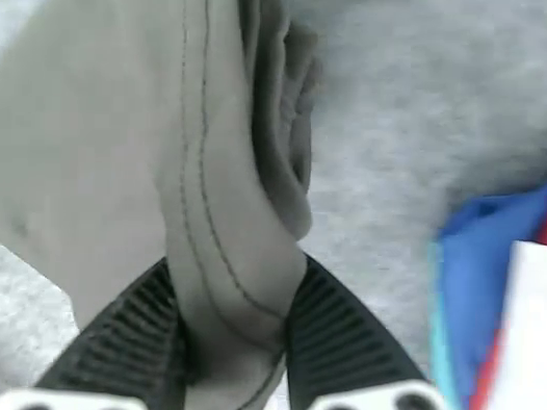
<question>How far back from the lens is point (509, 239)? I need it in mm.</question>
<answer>Relative to the camera, point (509, 239) sits at a depth of 189 millimeters.</answer>
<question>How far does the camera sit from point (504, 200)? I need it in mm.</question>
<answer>The depth of point (504, 200) is 191 millimeters.</answer>
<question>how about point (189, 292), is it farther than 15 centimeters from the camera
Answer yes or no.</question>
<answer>no</answer>
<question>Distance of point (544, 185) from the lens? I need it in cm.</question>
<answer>Point (544, 185) is at a depth of 19 centimeters.</answer>
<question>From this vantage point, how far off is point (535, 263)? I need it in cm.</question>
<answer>The depth of point (535, 263) is 18 centimeters.</answer>
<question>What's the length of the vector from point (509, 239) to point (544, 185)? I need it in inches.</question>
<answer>The Euclidean distance from point (509, 239) to point (544, 185) measures 1 inch.</answer>
